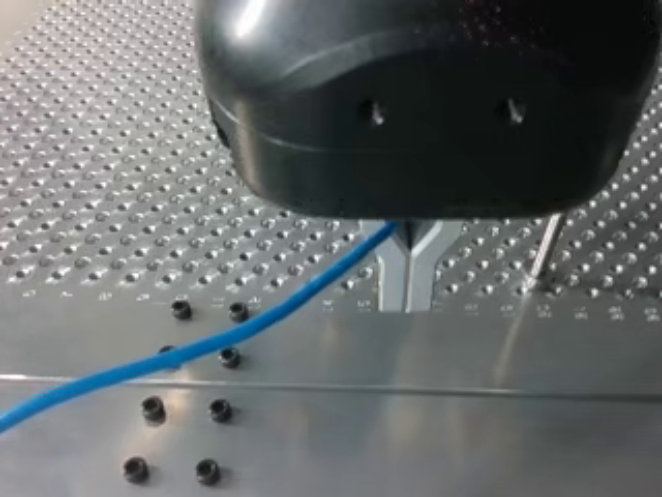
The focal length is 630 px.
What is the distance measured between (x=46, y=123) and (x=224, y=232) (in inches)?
7.05

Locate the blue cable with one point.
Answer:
(226, 338)

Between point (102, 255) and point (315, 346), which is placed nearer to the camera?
point (315, 346)

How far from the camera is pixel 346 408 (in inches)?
11.69

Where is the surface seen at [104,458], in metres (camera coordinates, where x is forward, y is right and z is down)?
(0.277, -0.099, 0.092)

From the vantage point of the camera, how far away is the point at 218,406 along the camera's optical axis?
0.966 ft

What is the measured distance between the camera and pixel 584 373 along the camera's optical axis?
313 millimetres

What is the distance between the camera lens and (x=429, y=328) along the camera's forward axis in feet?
1.094

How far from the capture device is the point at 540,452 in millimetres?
281

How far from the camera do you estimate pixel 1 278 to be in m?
0.354

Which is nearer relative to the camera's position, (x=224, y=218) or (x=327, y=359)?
(x=327, y=359)

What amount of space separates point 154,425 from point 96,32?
41.3 cm

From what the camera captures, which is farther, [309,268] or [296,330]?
[309,268]

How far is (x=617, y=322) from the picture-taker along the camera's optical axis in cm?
33.9

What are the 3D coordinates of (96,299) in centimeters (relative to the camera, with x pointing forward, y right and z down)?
(34.5, -12.6, 2.7)

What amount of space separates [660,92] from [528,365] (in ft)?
1.078

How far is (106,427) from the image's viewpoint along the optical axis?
0.945 feet

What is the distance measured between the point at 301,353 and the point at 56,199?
196mm
